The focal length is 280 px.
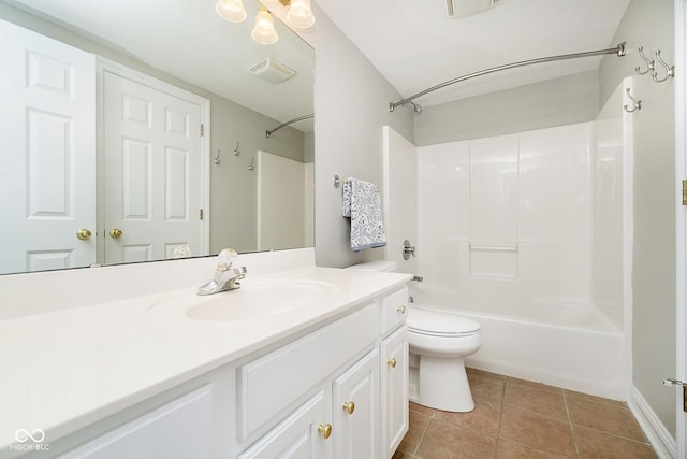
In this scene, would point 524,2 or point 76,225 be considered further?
point 524,2

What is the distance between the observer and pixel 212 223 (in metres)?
1.03

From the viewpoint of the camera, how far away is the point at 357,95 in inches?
71.8

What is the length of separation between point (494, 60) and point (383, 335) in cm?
211

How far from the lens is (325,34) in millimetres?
1541

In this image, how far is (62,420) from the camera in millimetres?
289

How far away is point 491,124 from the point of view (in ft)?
8.04

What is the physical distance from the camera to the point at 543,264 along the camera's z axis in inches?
88.4

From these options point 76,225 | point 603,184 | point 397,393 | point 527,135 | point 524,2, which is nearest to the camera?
point 76,225

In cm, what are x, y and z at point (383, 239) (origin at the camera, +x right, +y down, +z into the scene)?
(26, 6, 176)

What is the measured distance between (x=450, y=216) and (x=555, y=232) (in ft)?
2.65

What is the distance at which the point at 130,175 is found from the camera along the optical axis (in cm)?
81

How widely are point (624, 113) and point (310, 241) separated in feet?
6.34

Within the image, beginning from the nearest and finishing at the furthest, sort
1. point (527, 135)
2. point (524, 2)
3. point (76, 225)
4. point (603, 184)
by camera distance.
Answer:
point (76, 225), point (524, 2), point (603, 184), point (527, 135)

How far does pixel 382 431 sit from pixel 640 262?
1.55m

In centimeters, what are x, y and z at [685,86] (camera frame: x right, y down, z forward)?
(127, -53, 102)

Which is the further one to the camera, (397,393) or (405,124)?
(405,124)

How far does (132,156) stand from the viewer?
814mm

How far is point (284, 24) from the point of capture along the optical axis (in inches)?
51.6

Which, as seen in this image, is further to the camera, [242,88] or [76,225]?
[242,88]

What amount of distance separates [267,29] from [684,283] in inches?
75.5

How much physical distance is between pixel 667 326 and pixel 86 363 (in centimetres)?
192

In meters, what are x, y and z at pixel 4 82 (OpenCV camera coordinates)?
(-0.75, -0.32, 0.61)
